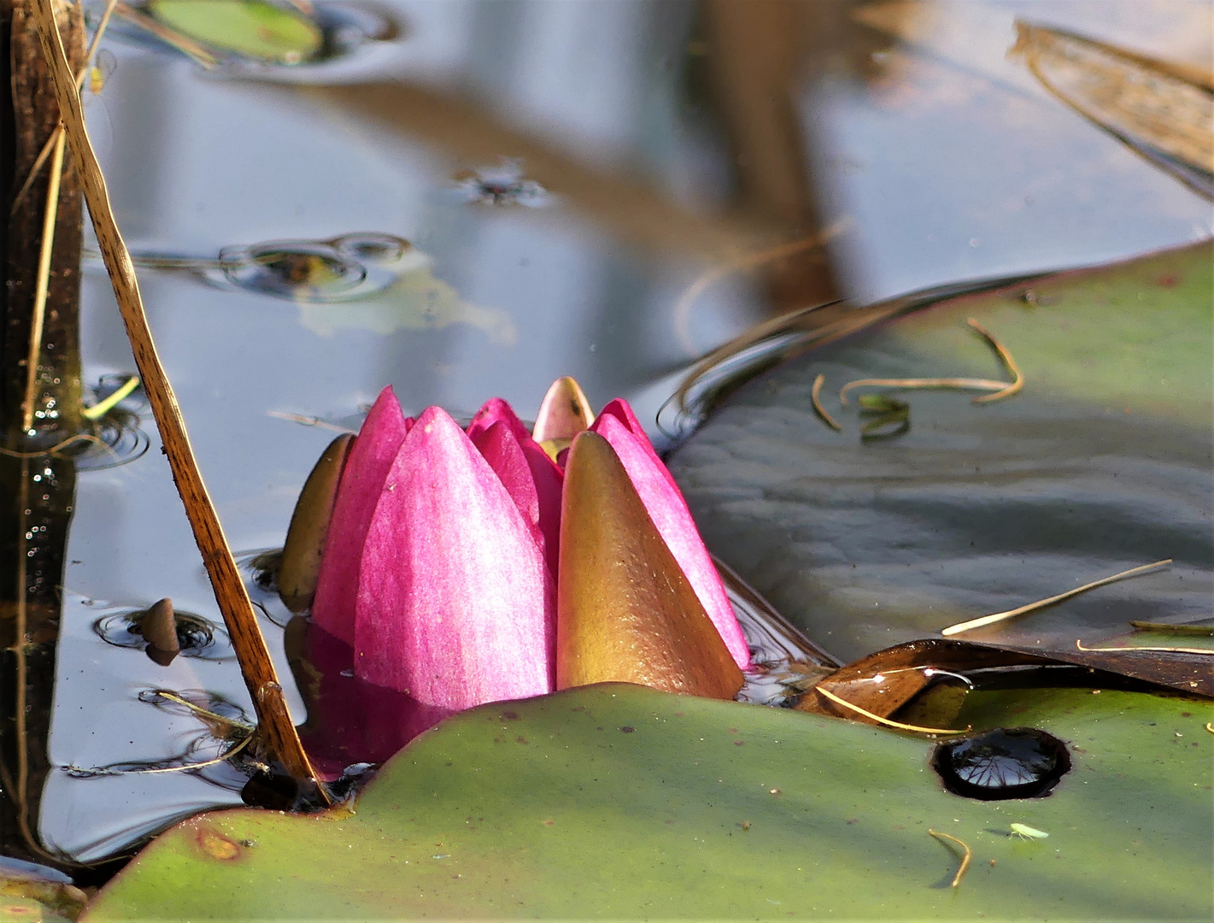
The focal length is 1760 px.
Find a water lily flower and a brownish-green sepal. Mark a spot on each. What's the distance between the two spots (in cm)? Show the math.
Water lily flower: at (518, 561), depth ≈ 24.1 cm
Brownish-green sepal: at (626, 590), depth ≈ 23.2 cm
Gap across the image ≈ 1.5 cm
Depth gap = 24.1 − 23.2 = 0.9 cm
Total distance = √(gap across the image² + depth gap²) = √(1.5² + 0.9²) = 1.7 cm
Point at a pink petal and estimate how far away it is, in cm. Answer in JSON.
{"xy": [452, 579], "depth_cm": 24.0}
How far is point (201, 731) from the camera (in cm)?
24.9
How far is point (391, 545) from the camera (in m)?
0.242
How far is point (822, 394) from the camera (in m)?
0.345
